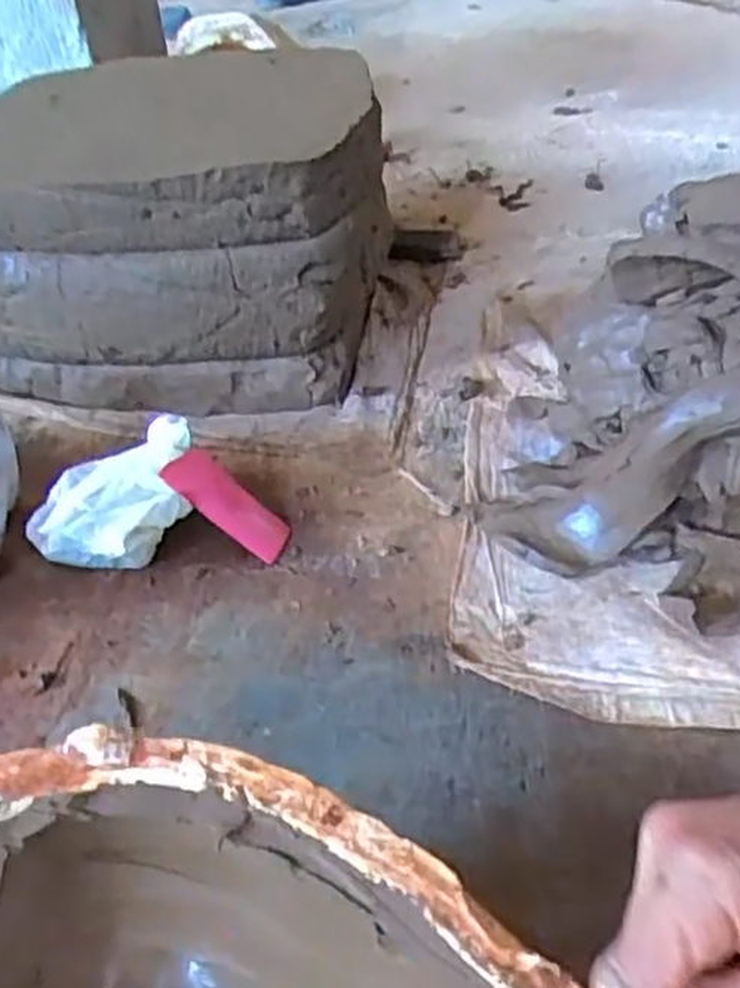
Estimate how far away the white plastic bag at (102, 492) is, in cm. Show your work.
Opposite edges: (25, 537), (191, 441)
Physical size ≈ 15.1 cm
Size in pixels = √((191 - 25)² + (537 - 441)²) = 192 px
Focal length ≈ 920 px
Depth = focal length · physical size / size in pixels = 920 · 15.1 / 192 = 72.4 cm
